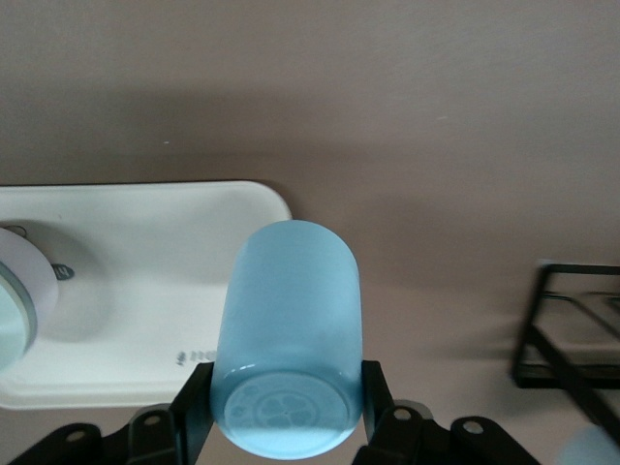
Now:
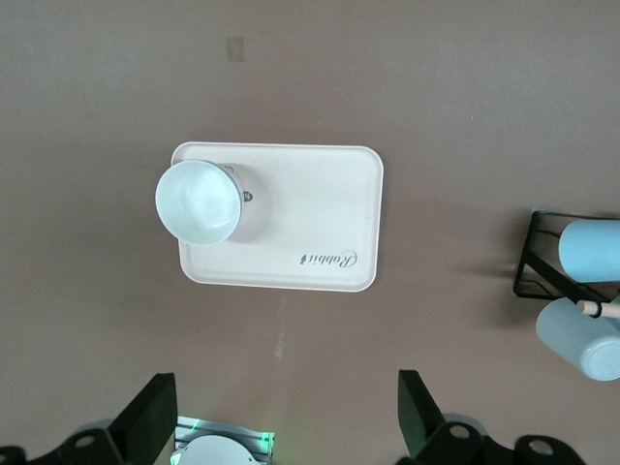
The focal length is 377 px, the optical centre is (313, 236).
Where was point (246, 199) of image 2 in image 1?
[63, 276]
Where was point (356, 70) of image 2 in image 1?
[216, 36]
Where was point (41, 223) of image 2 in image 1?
out of view
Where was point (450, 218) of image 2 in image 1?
[409, 283]
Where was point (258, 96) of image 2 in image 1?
[36, 96]
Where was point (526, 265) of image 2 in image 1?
[527, 345]
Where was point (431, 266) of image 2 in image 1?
[383, 354]
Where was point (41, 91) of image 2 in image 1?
out of view
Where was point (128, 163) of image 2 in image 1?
out of view
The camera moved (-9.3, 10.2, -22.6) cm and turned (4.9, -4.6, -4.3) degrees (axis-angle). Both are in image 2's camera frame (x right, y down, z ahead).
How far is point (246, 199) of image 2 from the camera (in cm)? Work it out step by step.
In image 1: (63, 276)
Lens distortion: small
With the camera's turn undone = (63, 276) rotated by (-4.9, 4.6, 4.3) degrees = (99, 289)
Disparity in x = 99 − 246 = -147 px
Pixels from centre = 99 − 313 = -214 px
Depth = (focal length × move right − pixels from centre × move ahead) / disparity = (377 × (-9.3) − (-214) × (-22.6)) / (-147) = (-3506.1 − 4836.4) / (-147) = -8342.5 / (-147) = 56.8 cm
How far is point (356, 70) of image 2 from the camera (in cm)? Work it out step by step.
In image 1: (216, 36)
Lens distortion: small
With the camera's turn undone = (216, 36) rotated by (-4.9, 4.6, 4.3) degrees = (264, 73)
Disparity in x = 264 − 356 = -92 px
Pixels from centre = 264 − 313 = -49 px
Depth = (focal length × move right − pixels from centre × move ahead) / disparity = (377 × (-9.3) − (-49) × (-22.6)) / (-92) = (-3506.1 − 1107.4) / (-92) = -4613.5 / (-92) = 50.1 cm
